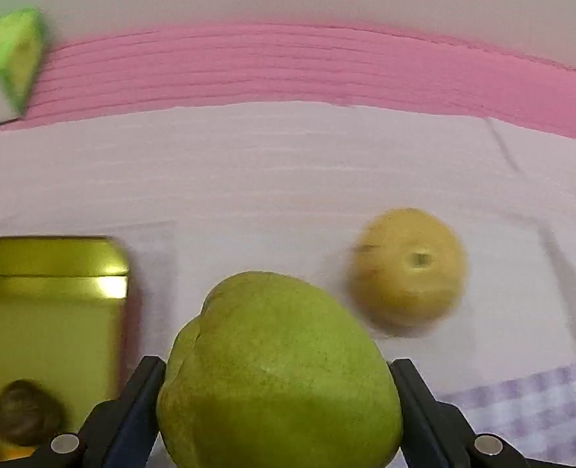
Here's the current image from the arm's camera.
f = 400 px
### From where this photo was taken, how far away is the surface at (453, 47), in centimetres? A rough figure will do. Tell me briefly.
Roughly 43 centimeters from the viewpoint.

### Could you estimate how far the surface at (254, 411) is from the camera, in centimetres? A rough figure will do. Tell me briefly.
Roughly 8 centimeters.

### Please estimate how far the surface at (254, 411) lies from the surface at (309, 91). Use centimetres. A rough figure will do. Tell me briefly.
Roughly 32 centimeters.

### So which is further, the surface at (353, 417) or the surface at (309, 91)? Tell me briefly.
I'd go with the surface at (309, 91).

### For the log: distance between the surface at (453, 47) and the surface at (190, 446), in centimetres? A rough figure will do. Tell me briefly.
approx 50 centimeters

